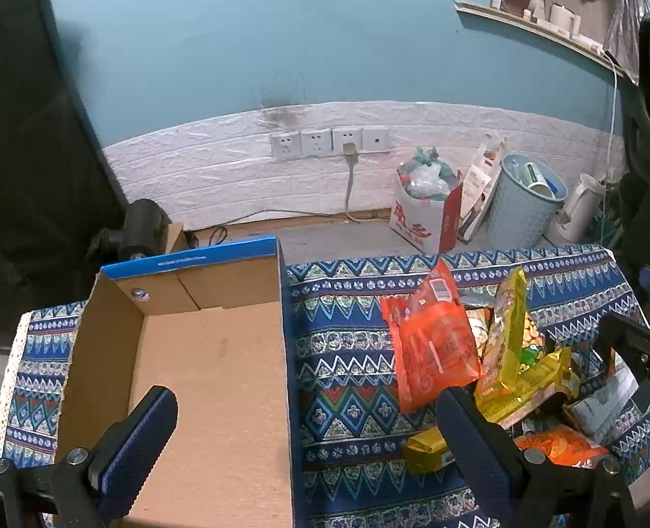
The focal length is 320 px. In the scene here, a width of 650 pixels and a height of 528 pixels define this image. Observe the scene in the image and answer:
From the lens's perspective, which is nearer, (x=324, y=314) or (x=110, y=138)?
(x=324, y=314)

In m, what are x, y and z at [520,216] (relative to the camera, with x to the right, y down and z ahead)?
(0.593, -0.157, 0.832)

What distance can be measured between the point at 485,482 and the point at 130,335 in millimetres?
417

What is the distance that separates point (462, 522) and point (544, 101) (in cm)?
111.7

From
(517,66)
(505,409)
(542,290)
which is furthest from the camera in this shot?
(517,66)

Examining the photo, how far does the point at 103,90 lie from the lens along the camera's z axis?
605 mm

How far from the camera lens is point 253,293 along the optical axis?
1.213ft

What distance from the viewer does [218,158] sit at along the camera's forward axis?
843mm

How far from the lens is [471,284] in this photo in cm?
41.8

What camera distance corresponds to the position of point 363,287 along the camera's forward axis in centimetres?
41.0

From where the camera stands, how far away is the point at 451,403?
0.091 m

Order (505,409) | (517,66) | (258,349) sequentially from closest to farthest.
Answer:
(505,409) < (258,349) < (517,66)

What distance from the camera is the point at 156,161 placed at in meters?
0.810

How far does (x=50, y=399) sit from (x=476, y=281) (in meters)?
0.657

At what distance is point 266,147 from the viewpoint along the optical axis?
0.844 metres

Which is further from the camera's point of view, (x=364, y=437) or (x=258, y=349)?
(x=258, y=349)

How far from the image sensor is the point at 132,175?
0.821m

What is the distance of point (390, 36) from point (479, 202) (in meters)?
0.544

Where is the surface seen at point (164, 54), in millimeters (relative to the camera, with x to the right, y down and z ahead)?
(-379, -532, 588)

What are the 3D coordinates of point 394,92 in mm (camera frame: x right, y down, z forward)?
(190, -463, 757)

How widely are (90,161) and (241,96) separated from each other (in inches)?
17.75

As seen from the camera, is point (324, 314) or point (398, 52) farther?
point (398, 52)

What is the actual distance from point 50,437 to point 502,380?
0.563 metres
